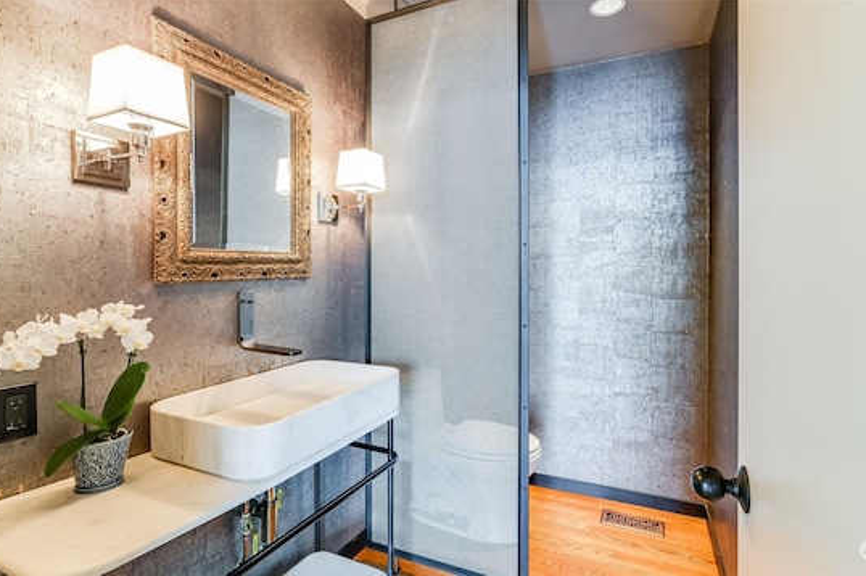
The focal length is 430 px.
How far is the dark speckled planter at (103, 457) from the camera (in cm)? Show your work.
Edges: (119, 428), (119, 485)
Real span ≈ 12.8 cm
Apparent span = 485 - 428 = 57 px
Depth = focal length * real span / apparent span = 430 * 12.8 / 57 = 96.6 cm
